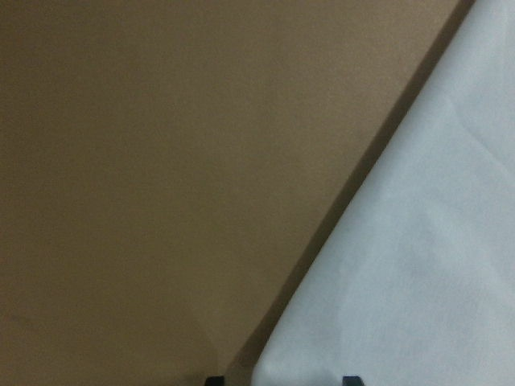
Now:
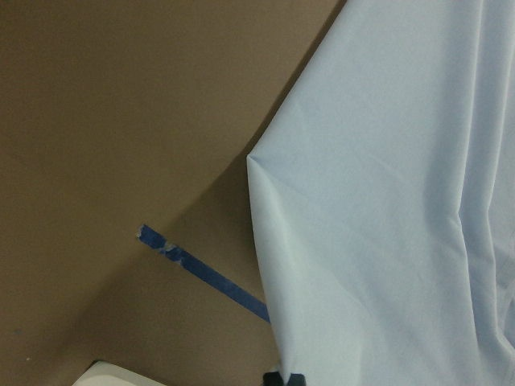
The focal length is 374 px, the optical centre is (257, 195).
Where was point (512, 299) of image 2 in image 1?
out of view
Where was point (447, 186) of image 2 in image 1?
out of view
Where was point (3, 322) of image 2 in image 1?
out of view
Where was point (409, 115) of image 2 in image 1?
out of view
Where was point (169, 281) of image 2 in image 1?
out of view
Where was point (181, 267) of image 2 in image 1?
out of view
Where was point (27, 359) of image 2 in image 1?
out of view
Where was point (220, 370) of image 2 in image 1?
out of view
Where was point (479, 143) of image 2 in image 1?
out of view
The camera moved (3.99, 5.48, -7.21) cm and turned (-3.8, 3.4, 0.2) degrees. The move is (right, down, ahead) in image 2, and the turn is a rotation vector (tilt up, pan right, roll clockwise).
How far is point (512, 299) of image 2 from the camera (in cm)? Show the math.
In image 1: out of view, so can't triangulate
Depth ~ 39.5 cm
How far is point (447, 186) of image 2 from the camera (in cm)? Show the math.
In image 1: out of view, so can't triangulate
Depth ~ 32.0 cm
